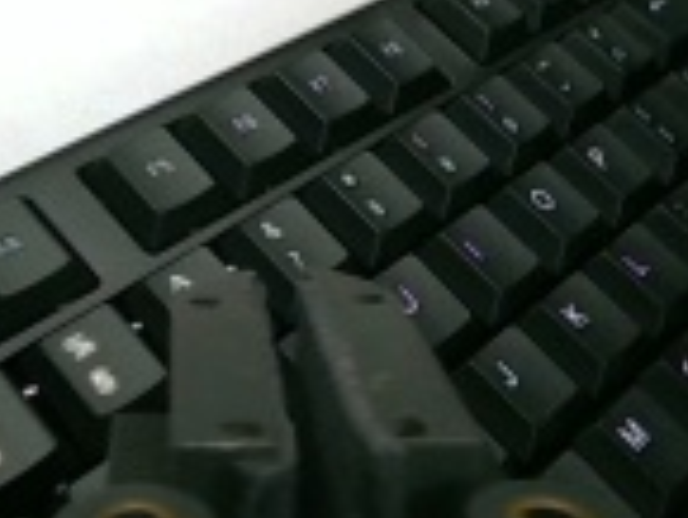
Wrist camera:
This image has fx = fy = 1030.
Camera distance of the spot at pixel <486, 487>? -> 3.0 inches
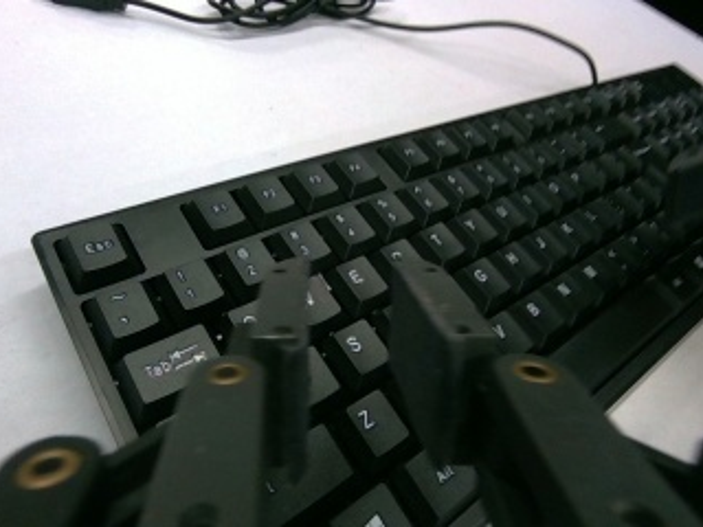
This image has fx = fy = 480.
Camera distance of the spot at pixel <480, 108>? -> 10.9 inches
